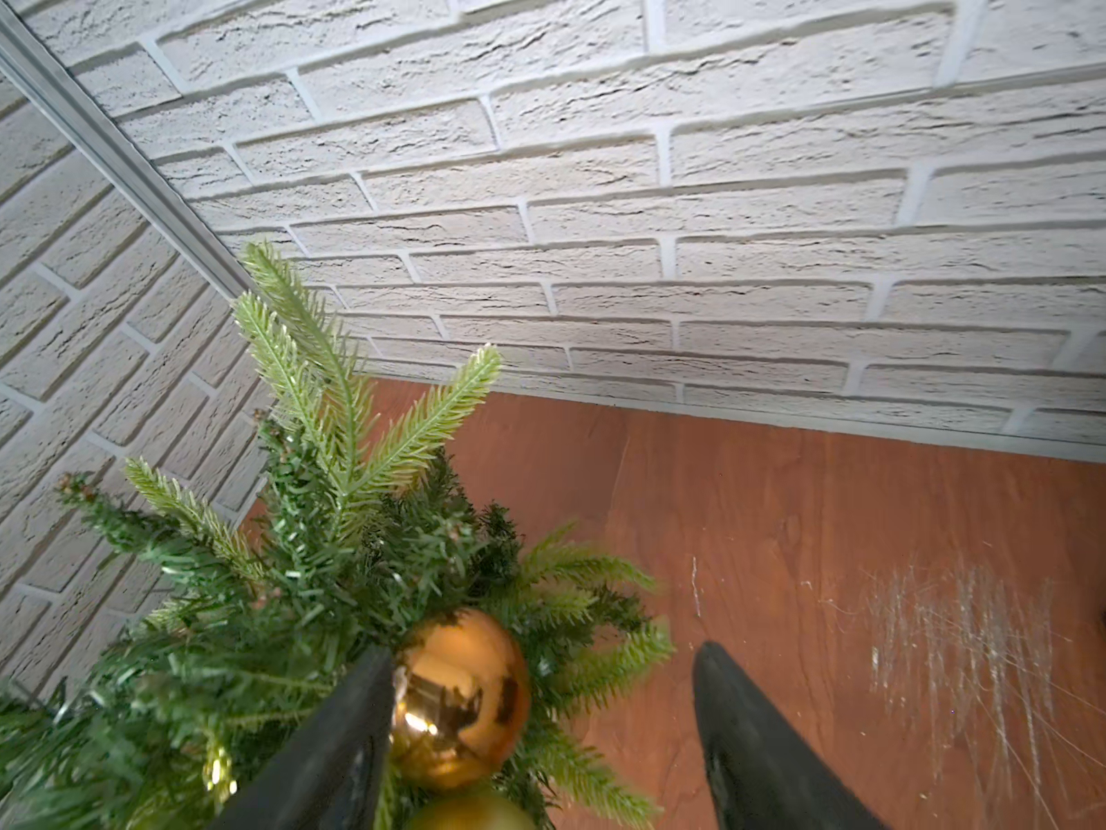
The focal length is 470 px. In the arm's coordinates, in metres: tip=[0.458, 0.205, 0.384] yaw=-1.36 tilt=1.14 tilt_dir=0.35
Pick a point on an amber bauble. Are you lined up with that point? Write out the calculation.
Amber bauble: at (464, 678)
Where the gripper would land if it went straight down: (681, 767)
Error right in the image ≈ -0.039 m
Error up in the image ≈ 0.007 m
Image right, in the arm's axes = (cos(yaw), sin(yaw)) = (cos(-1.36), sin(-1.36)) = (0.209, -0.978)
Image up, in the arm's axes = (-sin(yaw), cos(yaw)) = (0.978, 0.209)
Move = error right × image right + error up × image up = -0.039 × (0.209, -0.978) + 0.007 × (0.978, 0.209) = (-0.001, 0.040) m
New position = tip + move = (0.458, 0.205) + (-0.001, 0.040) = (0.457, 0.245) m
Length of the move = √((-0.001)² + 0.040²) = 0.040 m
Lined up (within 0.02 m)? 0.040 ≥ 0.02, so no
